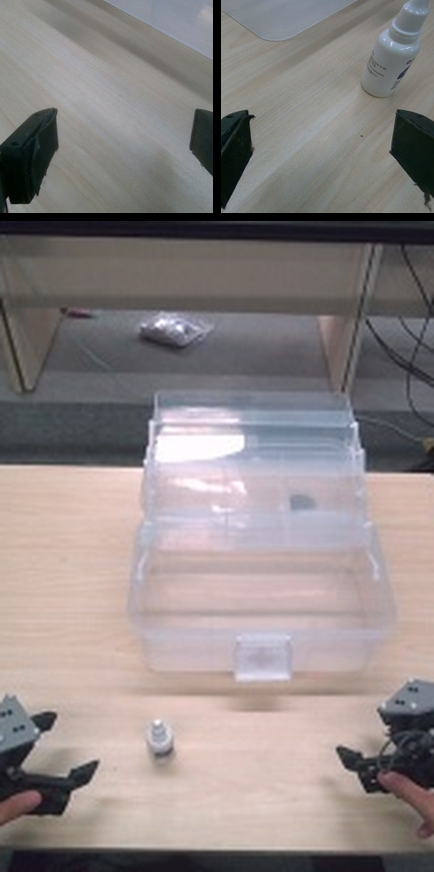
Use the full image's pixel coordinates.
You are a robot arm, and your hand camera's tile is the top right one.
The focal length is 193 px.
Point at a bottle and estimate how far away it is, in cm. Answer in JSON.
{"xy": [390, 57], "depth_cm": 14.2}
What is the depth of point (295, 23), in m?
0.240
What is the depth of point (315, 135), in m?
0.152
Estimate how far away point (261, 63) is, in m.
0.197
